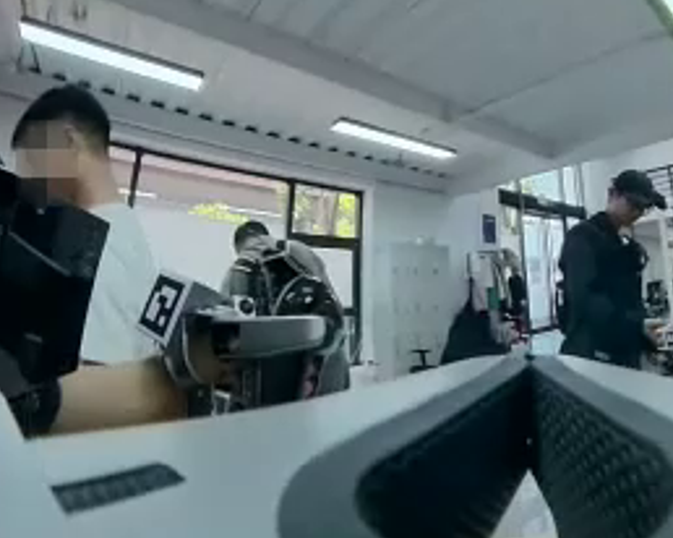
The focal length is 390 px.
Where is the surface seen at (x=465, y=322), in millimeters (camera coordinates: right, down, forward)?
(1482, 687, 4703)

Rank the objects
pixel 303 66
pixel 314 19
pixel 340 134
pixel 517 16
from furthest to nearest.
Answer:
pixel 340 134, pixel 303 66, pixel 314 19, pixel 517 16

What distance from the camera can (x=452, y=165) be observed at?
4.801 metres

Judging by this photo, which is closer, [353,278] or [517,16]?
[517,16]

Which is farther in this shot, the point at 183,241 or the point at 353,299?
the point at 353,299

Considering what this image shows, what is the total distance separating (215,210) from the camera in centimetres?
444.0

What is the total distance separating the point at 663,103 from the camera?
237.8cm

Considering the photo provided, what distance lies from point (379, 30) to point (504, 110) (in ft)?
4.930

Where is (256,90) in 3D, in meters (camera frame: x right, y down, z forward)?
(-0.731, -1.398, 3.230)

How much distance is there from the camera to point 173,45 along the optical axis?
2664mm

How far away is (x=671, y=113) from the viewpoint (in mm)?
2464

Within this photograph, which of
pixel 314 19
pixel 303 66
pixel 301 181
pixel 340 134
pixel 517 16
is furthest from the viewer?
pixel 301 181

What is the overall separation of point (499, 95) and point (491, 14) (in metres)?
1.052

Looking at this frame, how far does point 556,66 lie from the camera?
2201 mm

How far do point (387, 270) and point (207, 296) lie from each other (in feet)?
13.447

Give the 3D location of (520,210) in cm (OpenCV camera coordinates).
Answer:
(259.9, -78.1, 529.1)

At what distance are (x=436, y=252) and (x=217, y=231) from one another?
95.29 inches

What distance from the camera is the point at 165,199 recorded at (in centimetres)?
421.7

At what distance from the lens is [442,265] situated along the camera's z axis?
15.535ft

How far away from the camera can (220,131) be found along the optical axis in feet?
13.427

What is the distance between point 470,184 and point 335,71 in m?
2.805

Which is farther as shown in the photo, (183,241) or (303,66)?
(183,241)

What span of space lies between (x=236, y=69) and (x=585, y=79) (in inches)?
105.76
